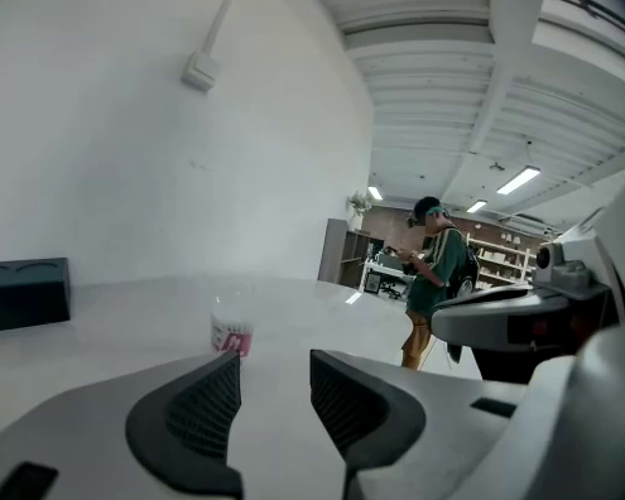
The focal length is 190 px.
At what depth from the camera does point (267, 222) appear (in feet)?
2.363

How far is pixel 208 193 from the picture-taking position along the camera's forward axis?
1.563 feet

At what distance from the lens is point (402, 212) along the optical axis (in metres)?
4.087

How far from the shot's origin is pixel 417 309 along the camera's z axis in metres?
1.188

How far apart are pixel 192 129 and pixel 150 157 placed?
0.453ft

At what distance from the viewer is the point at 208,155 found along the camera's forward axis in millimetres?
451

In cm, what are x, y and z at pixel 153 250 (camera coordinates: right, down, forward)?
(-37.8, -0.2, 36.2)

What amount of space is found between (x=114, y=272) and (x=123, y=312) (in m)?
0.147

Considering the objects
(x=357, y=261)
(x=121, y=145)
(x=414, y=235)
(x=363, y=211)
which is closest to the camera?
(x=121, y=145)

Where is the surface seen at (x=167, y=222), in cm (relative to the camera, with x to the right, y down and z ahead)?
(-35.3, -7.2, 38.5)

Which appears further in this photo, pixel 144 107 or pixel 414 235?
pixel 414 235

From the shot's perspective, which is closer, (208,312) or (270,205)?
(208,312)

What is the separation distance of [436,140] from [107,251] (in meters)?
3.376

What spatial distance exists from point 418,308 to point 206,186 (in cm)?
134.6

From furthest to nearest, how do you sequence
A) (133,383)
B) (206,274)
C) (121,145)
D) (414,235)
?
(414,235) → (206,274) → (121,145) → (133,383)

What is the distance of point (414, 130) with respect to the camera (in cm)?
226.6

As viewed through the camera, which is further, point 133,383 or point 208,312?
point 208,312

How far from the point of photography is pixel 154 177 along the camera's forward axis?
13.18 inches

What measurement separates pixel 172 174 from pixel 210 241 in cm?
21.6

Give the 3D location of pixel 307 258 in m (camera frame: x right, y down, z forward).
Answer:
(-0.027, 0.046, 1.073)

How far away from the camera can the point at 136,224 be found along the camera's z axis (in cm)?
31.8

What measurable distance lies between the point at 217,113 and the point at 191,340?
1.899ft

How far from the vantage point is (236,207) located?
0.575m
